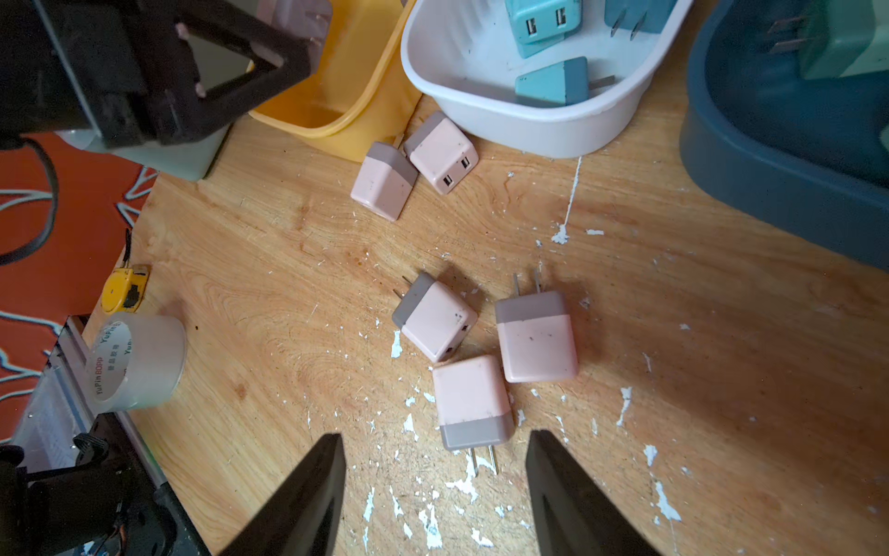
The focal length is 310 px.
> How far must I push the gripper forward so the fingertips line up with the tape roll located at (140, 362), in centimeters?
Approximately 17.6 centimeters.
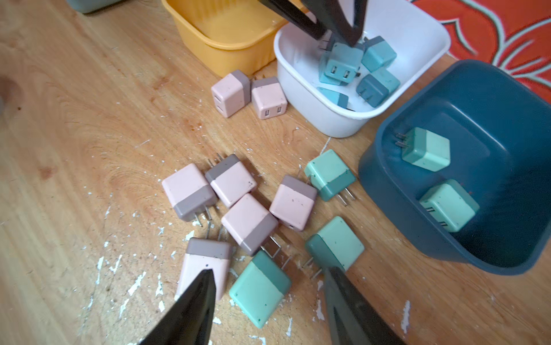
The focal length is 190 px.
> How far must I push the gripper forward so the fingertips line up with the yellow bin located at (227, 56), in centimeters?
Approximately 21.8 centimeters.
